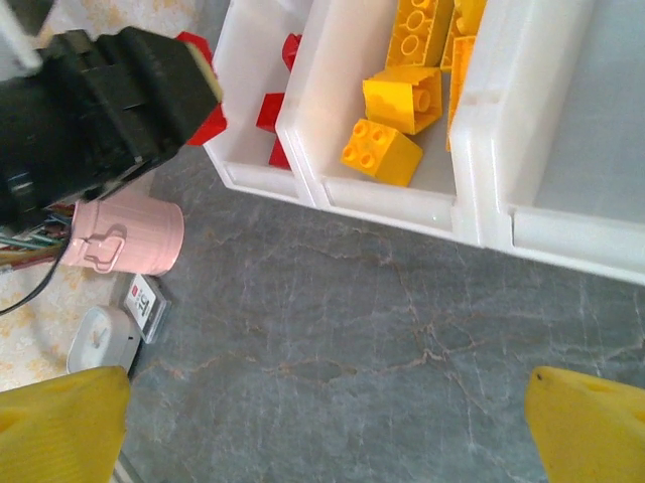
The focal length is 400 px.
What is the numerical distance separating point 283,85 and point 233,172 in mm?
101

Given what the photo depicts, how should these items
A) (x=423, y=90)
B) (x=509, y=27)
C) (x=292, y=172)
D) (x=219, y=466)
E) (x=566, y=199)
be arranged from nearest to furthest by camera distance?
(x=509, y=27), (x=566, y=199), (x=423, y=90), (x=292, y=172), (x=219, y=466)

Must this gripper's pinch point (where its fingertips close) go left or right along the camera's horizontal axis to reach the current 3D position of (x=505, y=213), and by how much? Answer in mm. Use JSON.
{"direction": "right", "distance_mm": 81}

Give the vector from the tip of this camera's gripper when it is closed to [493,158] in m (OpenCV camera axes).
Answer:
(0.069, -0.069, 0.071)

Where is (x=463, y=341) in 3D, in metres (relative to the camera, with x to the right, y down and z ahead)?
(0.079, 0.060, 0.227)

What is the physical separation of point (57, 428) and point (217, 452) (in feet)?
1.048

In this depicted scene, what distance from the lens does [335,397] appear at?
0.907 ft

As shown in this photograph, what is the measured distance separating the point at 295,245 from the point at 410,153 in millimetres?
128

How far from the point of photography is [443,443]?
0.732 feet

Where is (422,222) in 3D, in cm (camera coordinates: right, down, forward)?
(5.4, -0.9, 22.0)

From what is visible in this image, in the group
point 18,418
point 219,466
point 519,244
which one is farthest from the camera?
point 219,466

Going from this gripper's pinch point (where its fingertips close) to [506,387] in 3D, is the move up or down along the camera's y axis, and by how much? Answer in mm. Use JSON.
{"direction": "down", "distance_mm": 44}

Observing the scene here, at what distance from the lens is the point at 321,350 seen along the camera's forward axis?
0.292 metres

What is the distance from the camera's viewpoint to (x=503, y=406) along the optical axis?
0.207 meters

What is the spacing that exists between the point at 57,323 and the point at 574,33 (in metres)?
0.659

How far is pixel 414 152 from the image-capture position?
25.4cm

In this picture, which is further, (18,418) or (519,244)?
(519,244)

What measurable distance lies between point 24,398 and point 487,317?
0.687 ft

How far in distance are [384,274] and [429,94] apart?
0.120 meters

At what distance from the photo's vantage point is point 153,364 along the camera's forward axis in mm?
441

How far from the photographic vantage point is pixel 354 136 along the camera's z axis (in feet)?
0.835

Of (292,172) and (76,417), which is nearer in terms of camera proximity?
(76,417)

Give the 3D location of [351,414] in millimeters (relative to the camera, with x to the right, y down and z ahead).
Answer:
(17, 119, 265)

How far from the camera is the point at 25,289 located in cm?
51.8

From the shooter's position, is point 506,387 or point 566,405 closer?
point 566,405

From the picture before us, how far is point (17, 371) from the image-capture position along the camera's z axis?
1.734ft

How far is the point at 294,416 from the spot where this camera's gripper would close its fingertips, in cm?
22.8
